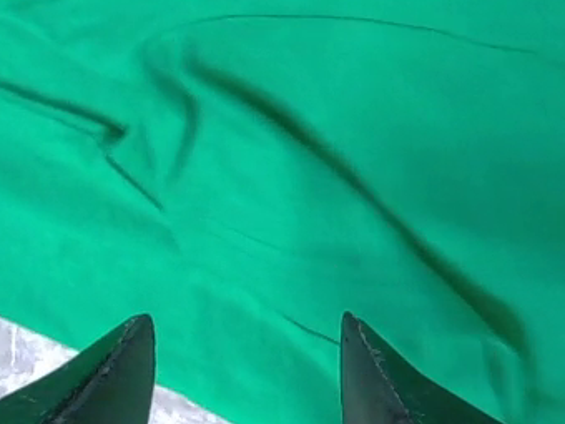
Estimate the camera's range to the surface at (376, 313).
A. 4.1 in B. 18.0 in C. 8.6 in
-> C.
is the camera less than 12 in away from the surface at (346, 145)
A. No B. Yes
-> B.
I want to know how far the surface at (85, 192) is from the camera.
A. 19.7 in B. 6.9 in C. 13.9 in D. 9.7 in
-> D.
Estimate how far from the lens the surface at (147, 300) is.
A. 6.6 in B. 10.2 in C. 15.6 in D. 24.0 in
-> B.
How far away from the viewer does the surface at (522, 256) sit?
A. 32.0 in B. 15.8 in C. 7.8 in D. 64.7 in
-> C.
